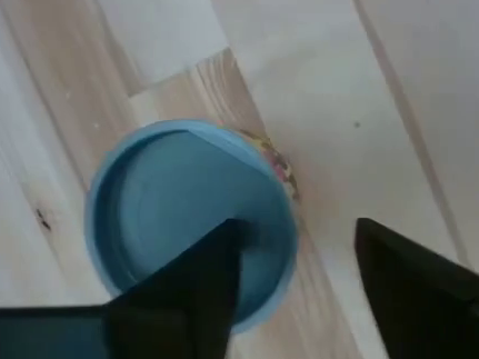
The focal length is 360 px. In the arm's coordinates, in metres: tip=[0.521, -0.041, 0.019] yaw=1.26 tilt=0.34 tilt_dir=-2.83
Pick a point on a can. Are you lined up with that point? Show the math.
Can: pixel (172, 209)
Where the gripper would land: (304, 222)
Offset right in the picture ≈ -0.036 m
Offset up in the picture ≈ 0.008 m
Picture right, in the arm's axes = (cos(yaw), sin(yaw)) = (cos(1.26), sin(1.26)) = (0.306, 0.952)
Picture up, in the arm's axes = (-sin(yaw), cos(yaw)) = (-0.952, 0.306)
Move = offset right * picture right + offset up * picture up = -0.036 * (0.306, 0.952) + 0.008 * (-0.952, 0.306) = (-0.019, -0.032) m
Target = tip + move = (0.521, -0.041) + (-0.019, -0.032) = (0.502, -0.073) m
Distance to move = sqrt((-0.019)^2 + (-0.032)^2) = 0.037 m
Lined up (within 0.02 m)? 0.037 >= 0.02, so no
